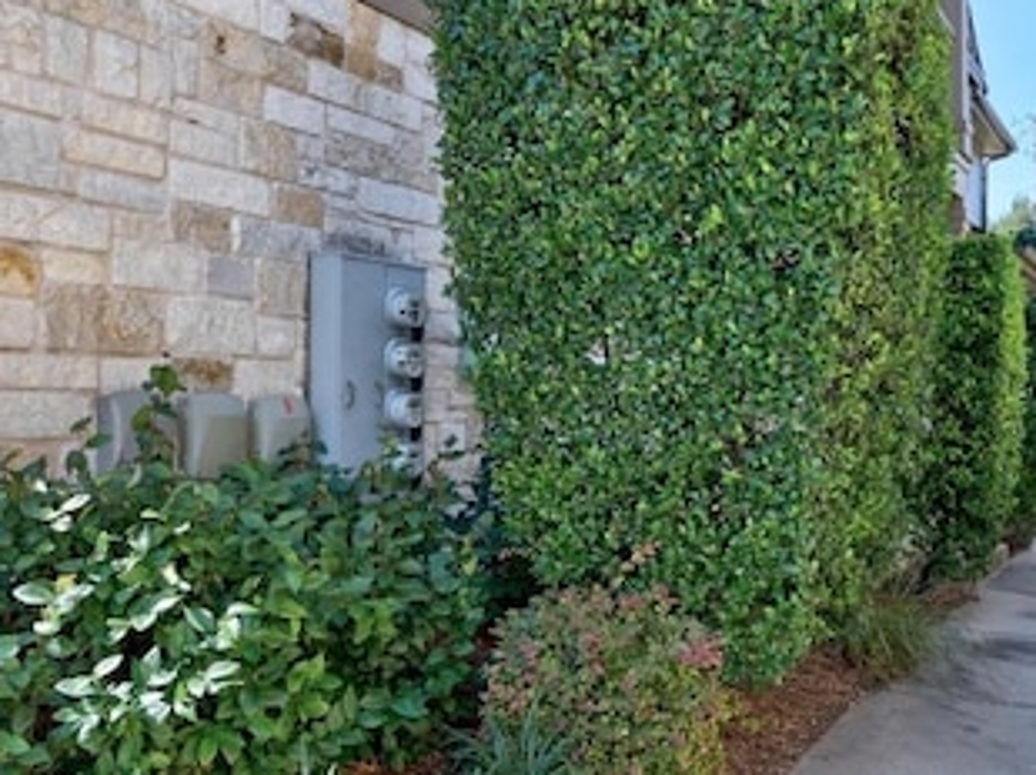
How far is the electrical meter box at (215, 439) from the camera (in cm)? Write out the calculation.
Edge pixels: (213, 391), (213, 477)
Actual size ~ 32.5 cm
Size in pixels = 477 - 391 = 86 px
Focal length ~ 1210 px
Distance = focal length * actual size / size in pixels = 1210 * 32.5 / 86 = 457.3 cm
